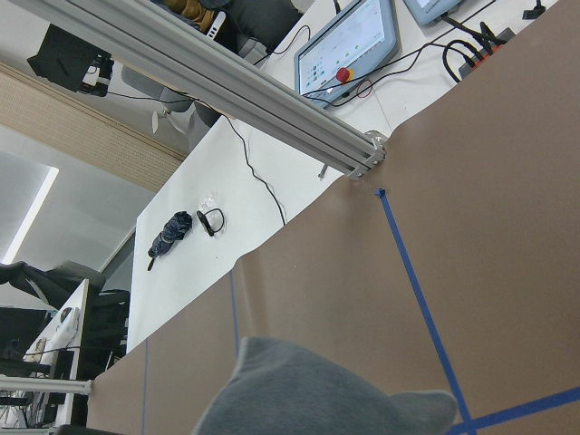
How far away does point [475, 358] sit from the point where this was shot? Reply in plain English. 46.1 centimetres or so.
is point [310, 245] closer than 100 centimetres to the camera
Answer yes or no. yes
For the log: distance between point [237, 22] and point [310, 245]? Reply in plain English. Roughly 97.8 centimetres in a straight line.
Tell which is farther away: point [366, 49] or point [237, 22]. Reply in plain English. I think point [237, 22].
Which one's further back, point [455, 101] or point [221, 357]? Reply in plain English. The farther one is point [221, 357].
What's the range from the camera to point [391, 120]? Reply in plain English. It's roughly 81.3 centimetres from the lens.
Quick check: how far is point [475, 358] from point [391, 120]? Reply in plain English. I get 49.2 centimetres.
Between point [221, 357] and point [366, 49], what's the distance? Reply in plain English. Close to 70.2 centimetres.
